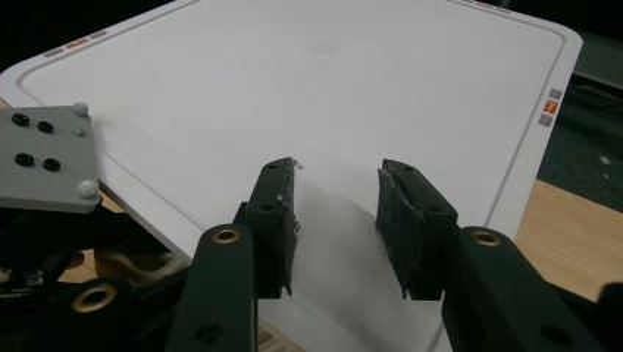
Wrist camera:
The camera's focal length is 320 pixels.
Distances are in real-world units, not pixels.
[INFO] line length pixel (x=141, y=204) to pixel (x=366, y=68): 133 millimeters
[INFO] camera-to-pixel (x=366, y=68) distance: 179 millimeters
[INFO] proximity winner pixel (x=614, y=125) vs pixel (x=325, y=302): Pixel (x=325, y=302)
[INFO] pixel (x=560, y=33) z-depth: 206 millimeters
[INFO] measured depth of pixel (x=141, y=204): 112 millimeters
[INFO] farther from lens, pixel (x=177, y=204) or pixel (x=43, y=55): Pixel (x=43, y=55)
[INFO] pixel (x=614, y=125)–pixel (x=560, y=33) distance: 1705 millimeters
